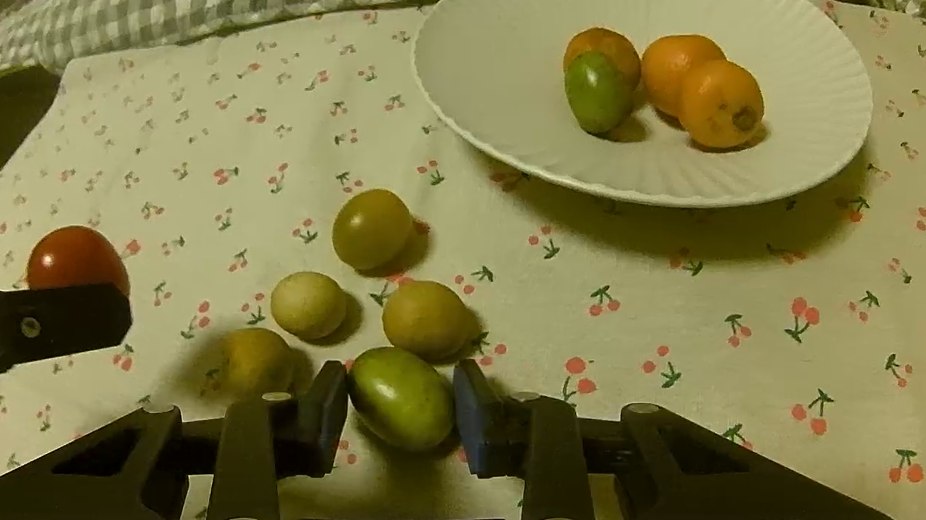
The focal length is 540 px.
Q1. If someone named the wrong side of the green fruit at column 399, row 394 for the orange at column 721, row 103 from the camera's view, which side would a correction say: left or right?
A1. Right

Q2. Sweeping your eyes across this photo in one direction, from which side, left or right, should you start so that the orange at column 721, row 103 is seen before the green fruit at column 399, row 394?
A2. Right

